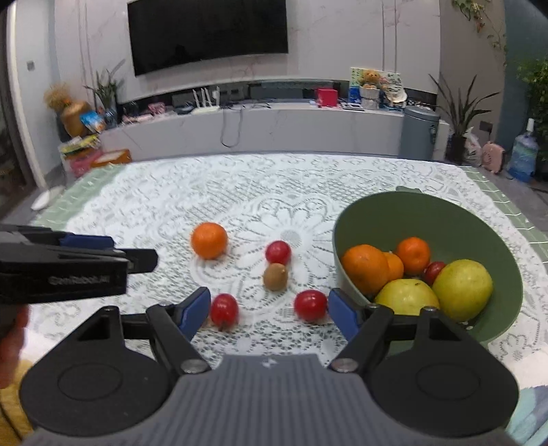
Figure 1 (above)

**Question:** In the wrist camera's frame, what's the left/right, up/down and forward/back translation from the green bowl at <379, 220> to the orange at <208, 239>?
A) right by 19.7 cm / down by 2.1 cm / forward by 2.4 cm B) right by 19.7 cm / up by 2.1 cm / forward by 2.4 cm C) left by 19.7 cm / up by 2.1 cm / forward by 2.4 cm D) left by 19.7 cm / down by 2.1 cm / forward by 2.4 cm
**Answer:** D)

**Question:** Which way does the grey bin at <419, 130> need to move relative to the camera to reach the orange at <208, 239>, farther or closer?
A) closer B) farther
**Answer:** A)

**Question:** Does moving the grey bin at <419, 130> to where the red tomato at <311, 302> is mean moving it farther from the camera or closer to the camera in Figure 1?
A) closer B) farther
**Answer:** A)

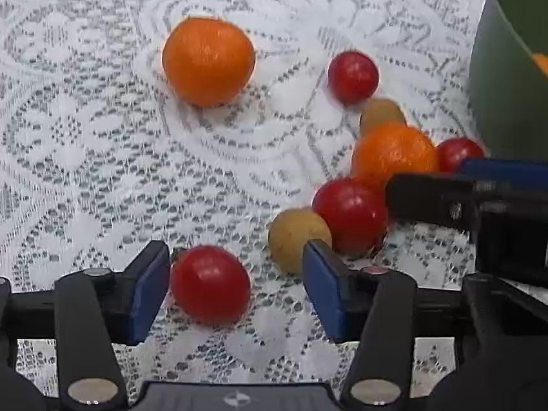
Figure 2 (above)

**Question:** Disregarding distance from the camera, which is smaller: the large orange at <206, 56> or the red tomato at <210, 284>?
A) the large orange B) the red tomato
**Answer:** B)

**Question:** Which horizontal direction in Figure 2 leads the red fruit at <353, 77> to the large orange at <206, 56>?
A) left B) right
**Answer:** A)

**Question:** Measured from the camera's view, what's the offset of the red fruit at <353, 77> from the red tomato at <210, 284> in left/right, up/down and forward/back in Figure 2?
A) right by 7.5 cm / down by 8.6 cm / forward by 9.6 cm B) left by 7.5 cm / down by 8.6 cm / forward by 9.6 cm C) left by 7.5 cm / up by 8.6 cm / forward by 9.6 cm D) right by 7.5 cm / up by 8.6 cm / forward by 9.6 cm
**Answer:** D)

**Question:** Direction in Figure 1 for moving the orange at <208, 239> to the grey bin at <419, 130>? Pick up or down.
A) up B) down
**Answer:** A)

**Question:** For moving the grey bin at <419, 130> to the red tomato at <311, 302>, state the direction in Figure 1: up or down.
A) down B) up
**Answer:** A)

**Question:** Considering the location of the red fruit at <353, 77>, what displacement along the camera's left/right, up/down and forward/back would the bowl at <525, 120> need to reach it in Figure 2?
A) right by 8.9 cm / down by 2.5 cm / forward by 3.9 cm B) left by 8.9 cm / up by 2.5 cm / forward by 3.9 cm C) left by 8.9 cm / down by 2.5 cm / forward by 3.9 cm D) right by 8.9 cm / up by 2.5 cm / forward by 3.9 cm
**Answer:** B)

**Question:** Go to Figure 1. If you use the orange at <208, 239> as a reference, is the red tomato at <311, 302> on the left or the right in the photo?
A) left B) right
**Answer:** B)

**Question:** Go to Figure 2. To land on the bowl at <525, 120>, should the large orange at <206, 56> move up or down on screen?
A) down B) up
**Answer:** A)

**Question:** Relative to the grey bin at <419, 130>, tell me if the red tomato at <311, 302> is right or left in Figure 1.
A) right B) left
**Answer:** B)

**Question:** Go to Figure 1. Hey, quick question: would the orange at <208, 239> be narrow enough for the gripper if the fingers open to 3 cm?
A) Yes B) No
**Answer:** B)

